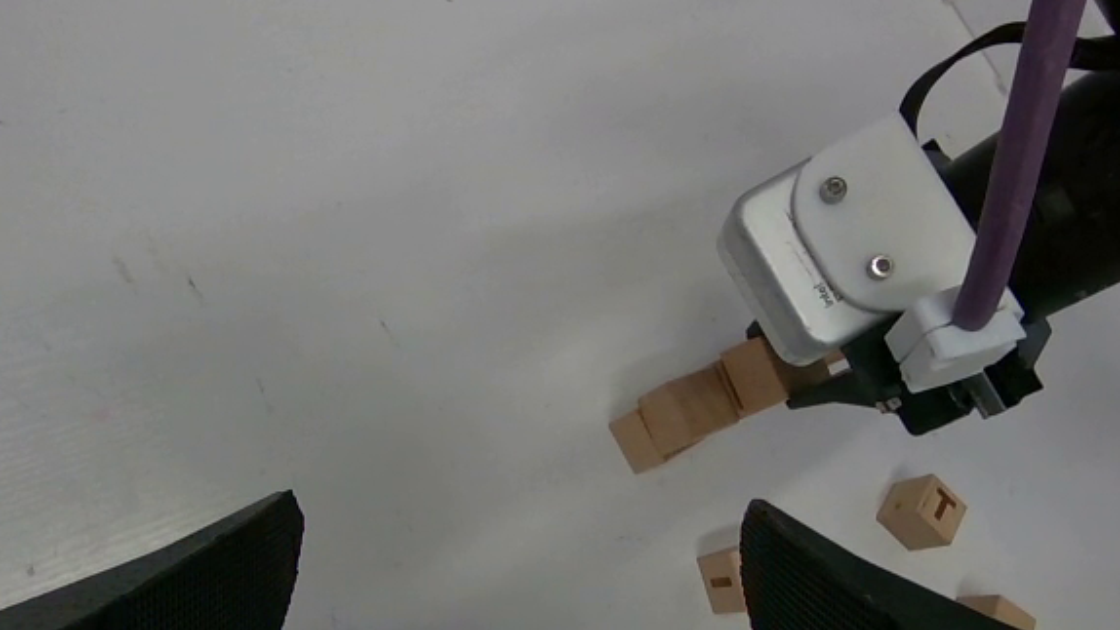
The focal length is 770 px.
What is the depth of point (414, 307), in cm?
37.3
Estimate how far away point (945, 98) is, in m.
0.58
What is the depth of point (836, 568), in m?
0.10
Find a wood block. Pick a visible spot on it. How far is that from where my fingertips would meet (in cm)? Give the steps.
Where the fingertips would meet: pixel (514, 511), depth ≈ 14.9 cm
Wood block: pixel (685, 410), depth ≈ 34.4 cm
Ahead = object depth − fingertip depth = 34.4 − 14.9 = 19.5 cm
Right of the fingertips ≈ 6.9 cm
Down from the fingertips ≈ -2.2 cm
Total distance = √(ahead² + right² + down²) = √(19.5² + 6.9² + (-2.2)²) = 20.8 cm
